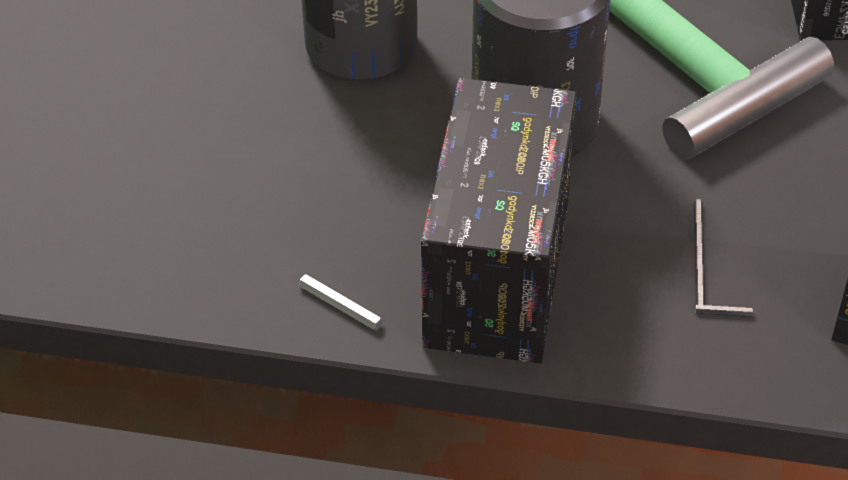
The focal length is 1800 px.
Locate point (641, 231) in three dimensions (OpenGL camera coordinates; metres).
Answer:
(0.120, 0.005, -0.989)

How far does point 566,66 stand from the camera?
3.158 ft

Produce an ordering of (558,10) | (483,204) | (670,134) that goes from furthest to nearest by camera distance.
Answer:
(670,134) → (558,10) → (483,204)

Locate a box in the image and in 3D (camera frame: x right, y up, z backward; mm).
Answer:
(497, 220), at (36, 10, -879)

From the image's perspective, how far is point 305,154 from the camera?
102.9 centimetres

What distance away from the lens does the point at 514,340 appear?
918 millimetres

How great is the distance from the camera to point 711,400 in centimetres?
91.3

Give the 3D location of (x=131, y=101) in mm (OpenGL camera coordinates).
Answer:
(-172, 82, -1058)

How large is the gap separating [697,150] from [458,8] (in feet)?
0.622

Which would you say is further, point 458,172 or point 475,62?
point 475,62

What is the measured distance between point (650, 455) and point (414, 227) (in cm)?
77.3

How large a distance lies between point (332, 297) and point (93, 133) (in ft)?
0.632

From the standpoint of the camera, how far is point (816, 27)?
3.540ft

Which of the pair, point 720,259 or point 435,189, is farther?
point 720,259

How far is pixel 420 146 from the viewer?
1032mm

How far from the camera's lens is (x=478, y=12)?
0.961m

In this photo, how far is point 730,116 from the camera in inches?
40.00

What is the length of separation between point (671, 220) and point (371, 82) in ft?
0.660
